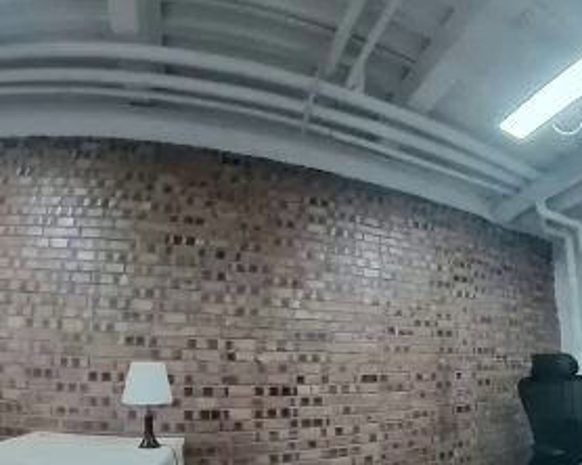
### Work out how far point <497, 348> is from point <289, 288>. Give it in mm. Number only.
1599

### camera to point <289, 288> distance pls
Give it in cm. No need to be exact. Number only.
187

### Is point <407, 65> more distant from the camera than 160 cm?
Yes

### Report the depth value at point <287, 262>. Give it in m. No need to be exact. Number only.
1.93

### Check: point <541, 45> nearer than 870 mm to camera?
No

